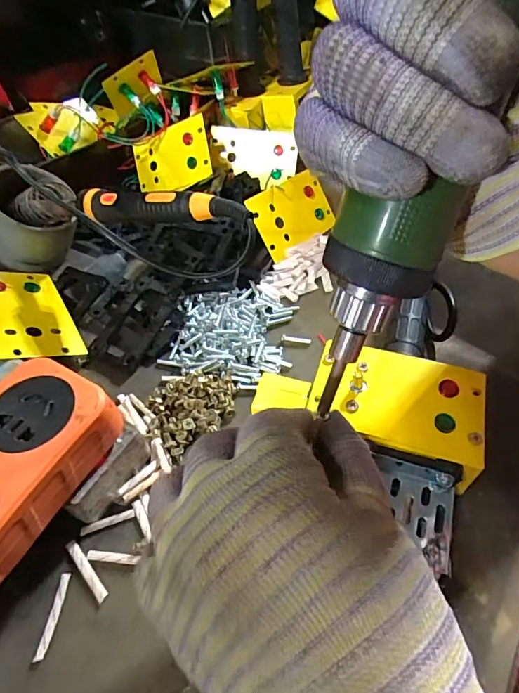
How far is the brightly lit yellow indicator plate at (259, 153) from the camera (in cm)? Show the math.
Opposite edges: (212, 144), (298, 152)
Actual size ≈ 9.3 cm
Size in the image = √((298 − 212)² + (152 − 144)²) = 86 px
Focal length ≈ 420 px
Depth = focal length × actual size ÷ size in the image = 420 × 9.3 ÷ 86 = 45.4 cm
